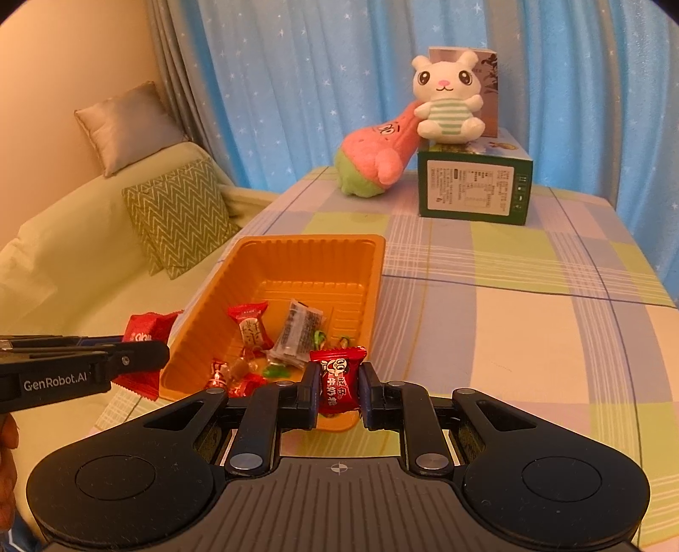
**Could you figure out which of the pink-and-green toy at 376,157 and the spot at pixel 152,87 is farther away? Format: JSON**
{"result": "spot at pixel 152,87"}

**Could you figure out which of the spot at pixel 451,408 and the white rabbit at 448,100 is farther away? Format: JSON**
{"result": "white rabbit at 448,100"}

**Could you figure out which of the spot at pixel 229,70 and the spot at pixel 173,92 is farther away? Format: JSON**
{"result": "spot at pixel 173,92"}

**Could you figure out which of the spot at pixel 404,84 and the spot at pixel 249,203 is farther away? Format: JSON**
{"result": "spot at pixel 249,203"}

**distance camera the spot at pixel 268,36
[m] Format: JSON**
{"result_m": 0.829}

